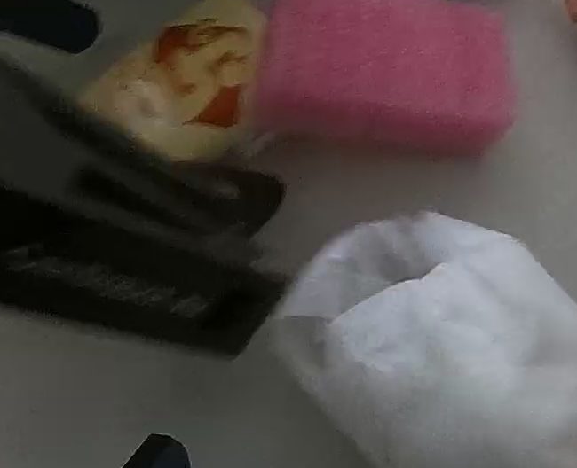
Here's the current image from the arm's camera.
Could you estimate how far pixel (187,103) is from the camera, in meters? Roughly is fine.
0.15

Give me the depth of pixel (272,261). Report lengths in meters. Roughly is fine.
0.15

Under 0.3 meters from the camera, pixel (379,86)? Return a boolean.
true

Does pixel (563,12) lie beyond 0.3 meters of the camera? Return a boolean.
false

